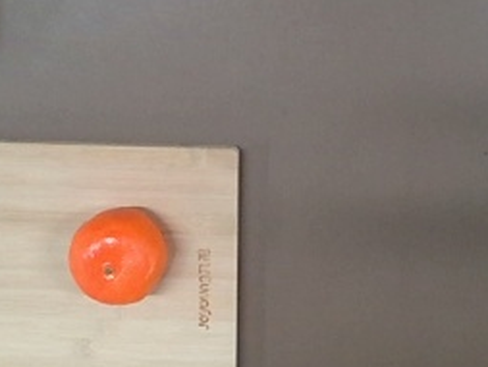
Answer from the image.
Operator: Between the wooden cutting board located at 4,203 and the orange located at 116,254, which one has the shorter length in reality?
Robot: orange
Operator: The location of the orange located at 116,254: how do I move the wooden cutting board located at 4,203 there, using the camera's left/right, up/down and forward/back? Use centimeters. Count right and down and forward as positive.
Robot: 10.4, 3.3, -5.5
